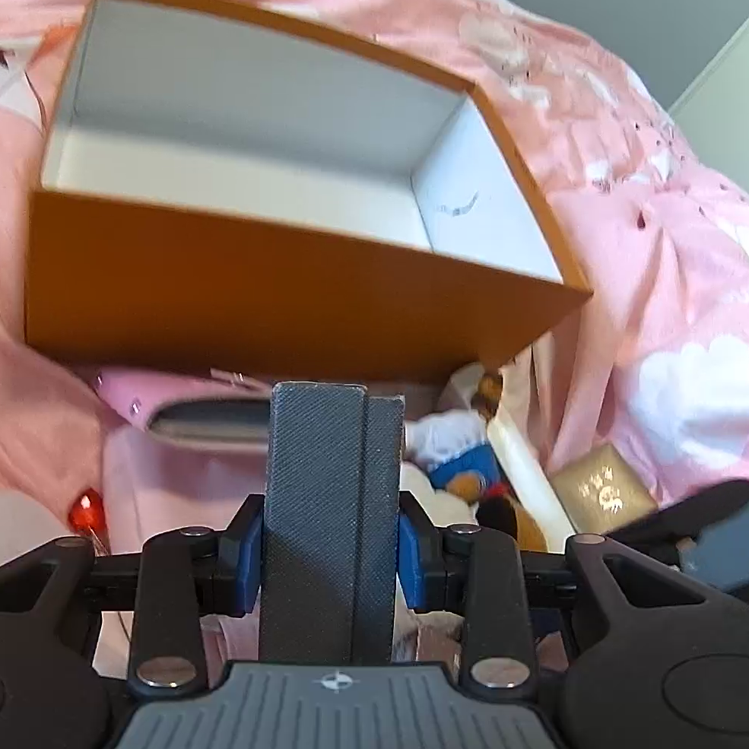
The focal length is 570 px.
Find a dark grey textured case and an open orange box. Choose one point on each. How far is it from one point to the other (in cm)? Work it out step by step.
Dark grey textured case: pixel (329, 471), depth ~ 12.8 cm
Open orange box: pixel (295, 289), depth ~ 24.9 cm
Offset in the image plane ~ 6.1 cm
Depth offset = 24.9 - 12.8 = 12.1 cm
Straight-line distance = sqrt(offset in the image plane**2 + depth offset**2) = sqrt(6.1**2 + 12.1**2) = 13.6 cm
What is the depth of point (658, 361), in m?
0.36
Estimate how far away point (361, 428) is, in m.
0.13
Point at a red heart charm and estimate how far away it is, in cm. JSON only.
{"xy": [85, 513], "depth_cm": 22.4}
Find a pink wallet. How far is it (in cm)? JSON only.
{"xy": [196, 422], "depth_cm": 21.0}
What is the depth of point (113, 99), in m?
0.35
